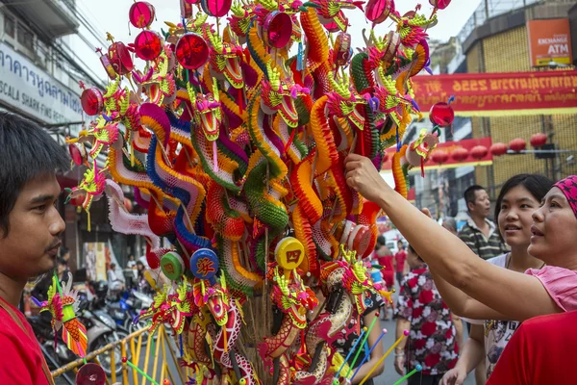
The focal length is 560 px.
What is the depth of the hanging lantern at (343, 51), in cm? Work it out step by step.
Edges: (344, 32), (341, 66)
Actual size ~ 10.5 cm
Apparent size = sqrt((344 - 341)**2 + (66 - 32)**2) = 34 px
Depth = focal length * actual size / apparent size = 560 * 10.5 / 34 = 172.9 cm
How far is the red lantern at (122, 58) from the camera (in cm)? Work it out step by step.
Edges: (114, 42), (125, 74)
Actual size ~ 9.9 cm
Apparent size = sqrt((125 - 114)**2 + (74 - 42)**2) = 34 px
Depth = focal length * actual size / apparent size = 560 * 9.9 / 34 = 163.1 cm
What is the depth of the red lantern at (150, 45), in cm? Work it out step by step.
Edges: (147, 29), (147, 61)
Actual size ~ 8.4 cm
Apparent size = 61 - 29 = 32 px
Depth = focal length * actual size / apparent size = 560 * 8.4 / 32 = 147.0 cm
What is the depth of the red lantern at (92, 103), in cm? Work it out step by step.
Edges: (91, 87), (91, 116)
Actual size ~ 8.0 cm
Apparent size = 116 - 87 = 29 px
Depth = focal length * actual size / apparent size = 560 * 8.0 / 29 = 154.5 cm
